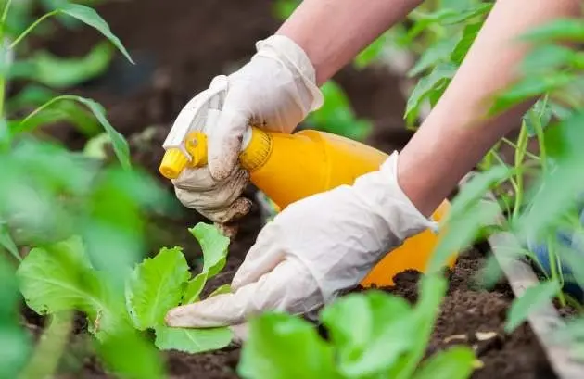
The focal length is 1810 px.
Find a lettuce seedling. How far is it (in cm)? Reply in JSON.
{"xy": [143, 291], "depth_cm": 137.3}
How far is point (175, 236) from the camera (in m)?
1.75
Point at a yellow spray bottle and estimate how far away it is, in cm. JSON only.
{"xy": [307, 179], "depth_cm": 148.9}
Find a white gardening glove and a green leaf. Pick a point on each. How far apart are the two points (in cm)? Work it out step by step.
White gardening glove: pixel (314, 250), depth ≈ 135.2 cm
Green leaf: pixel (69, 285), depth ≈ 136.1 cm
Offset across the image ≈ 18.7 cm
Depth offset = 136.1 - 135.2 = 0.9 cm
Distance = √(offset across the image² + depth offset²) = √(18.7² + 0.9²) = 18.7 cm
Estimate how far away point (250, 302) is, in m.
1.35
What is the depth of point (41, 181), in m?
1.03
